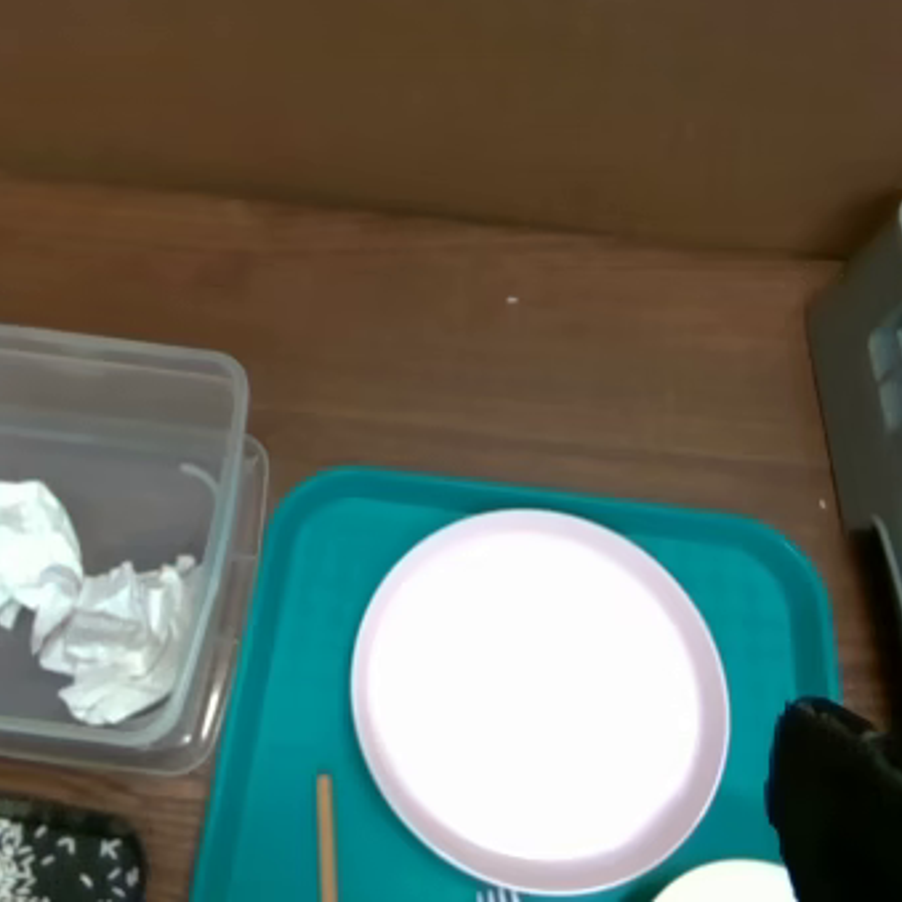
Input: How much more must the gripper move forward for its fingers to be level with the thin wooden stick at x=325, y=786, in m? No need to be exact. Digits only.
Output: 0.23
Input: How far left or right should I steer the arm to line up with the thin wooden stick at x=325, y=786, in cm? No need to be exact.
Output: 2 left
